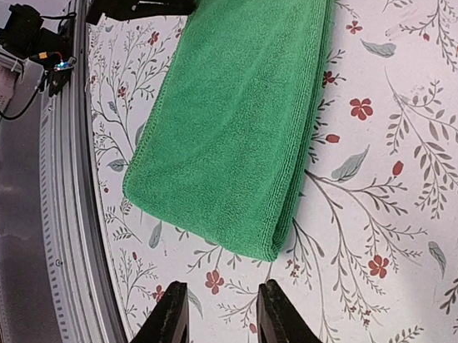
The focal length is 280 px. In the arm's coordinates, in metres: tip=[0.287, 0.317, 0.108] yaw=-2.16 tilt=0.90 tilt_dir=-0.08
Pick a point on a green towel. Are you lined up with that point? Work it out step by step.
Green towel: pixel (218, 163)
Where the gripper would land if lowered vertically: (301, 262)
Error right in the picture ≈ -0.056 m
Error up in the picture ≈ 0.076 m
Picture right, in the arm's axes = (cos(yaw), sin(yaw)) = (cos(-2.16), sin(-2.16)) = (-0.556, -0.831)
Picture up, in the arm's axes = (-sin(yaw), cos(yaw)) = (0.831, -0.556)
Move = error right × picture right + error up × picture up = -0.056 × (-0.556, -0.831) + 0.076 × (0.831, -0.556) = (0.094, 0.004) m
Target = tip + move = (0.287, 0.317) + (0.094, 0.004) = (0.381, 0.321) m
Length of the move = √(0.094² + 0.004²) = 0.094 m
Lined up (within 0.02 m)? 0.094 ≥ 0.02, so no
